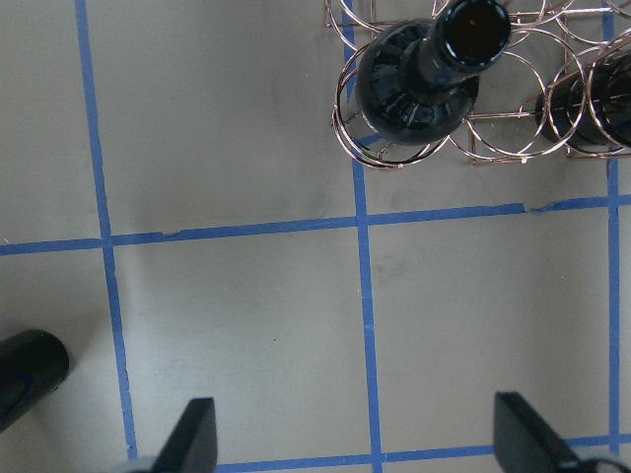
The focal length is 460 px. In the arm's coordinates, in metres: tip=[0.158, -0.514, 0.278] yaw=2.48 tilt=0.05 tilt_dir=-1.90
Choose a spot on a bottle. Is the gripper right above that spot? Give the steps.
Bottle: pixel (421, 66)
Where the gripper would land: (336, 284)
Offset right in the image ≈ 0.037 m
Offset up in the image ≈ 0.134 m
Image right, in the arm's axes = (cos(yaw), sin(yaw)) = (cos(2.48), sin(2.48)) = (-0.789, 0.614)
Image up, in the arm's axes = (-sin(yaw), cos(yaw)) = (-0.614, -0.789)
Move = offset right · image right + offset up · image up = 0.037 · (-0.789, 0.614) + 0.134 · (-0.614, -0.789) = (-0.111, -0.083) m
Goal = tip + move = (0.158, -0.514) + (-0.111, -0.083) = (0.047, -0.597) m
Distance to move = √((-0.111)² + (-0.083)²) = 0.139 m
Lined up (within 0.02 m)? 0.139 ≥ 0.02, so no
